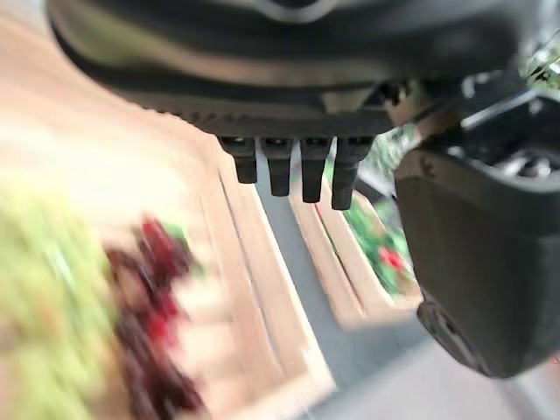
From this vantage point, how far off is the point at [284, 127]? Approx. 7.7 cm
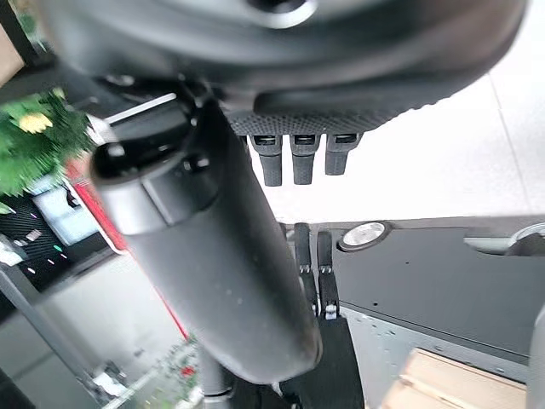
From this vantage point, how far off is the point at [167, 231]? Approx. 5.9 cm
